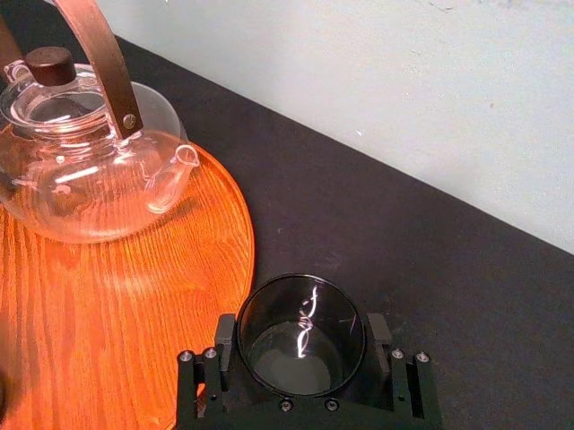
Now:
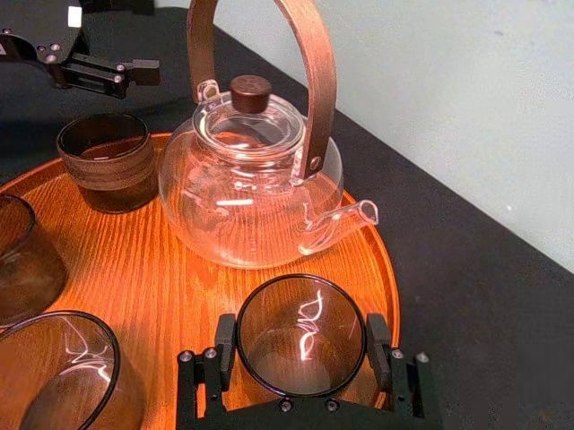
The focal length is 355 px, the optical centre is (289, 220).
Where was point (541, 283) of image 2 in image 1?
[388, 193]
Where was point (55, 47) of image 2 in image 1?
out of view
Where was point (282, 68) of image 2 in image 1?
[138, 45]
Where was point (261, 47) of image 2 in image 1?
[112, 27]
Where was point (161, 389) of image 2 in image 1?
[28, 371]
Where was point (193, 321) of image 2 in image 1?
[57, 302]
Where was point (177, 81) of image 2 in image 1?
hidden
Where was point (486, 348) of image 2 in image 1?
[341, 256]
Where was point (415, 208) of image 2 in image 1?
[276, 152]
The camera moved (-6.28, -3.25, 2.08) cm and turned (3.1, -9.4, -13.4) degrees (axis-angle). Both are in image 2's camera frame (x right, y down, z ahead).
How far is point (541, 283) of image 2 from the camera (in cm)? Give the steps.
Match in image 1: (388, 193)
Lens distortion: small
With the camera's turn undone = (388, 193) rotated by (-3.1, 9.4, 13.4) degrees = (455, 243)
Shift in x = 455 - 541 = -86 px
Pixels from centre = 455 - 289 = 166 px
Depth = (focal length * move right - pixels from centre * move ahead) / shift = (355 * (-6.28) - 166 * 2.08) / (-86) = (-2229.4 - 345.28) / (-86) = -2574.68 / (-86) = 29.9 cm
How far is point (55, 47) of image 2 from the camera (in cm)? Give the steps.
Match in image 1: out of view, so can't triangulate
Depth ≈ 24.4 cm
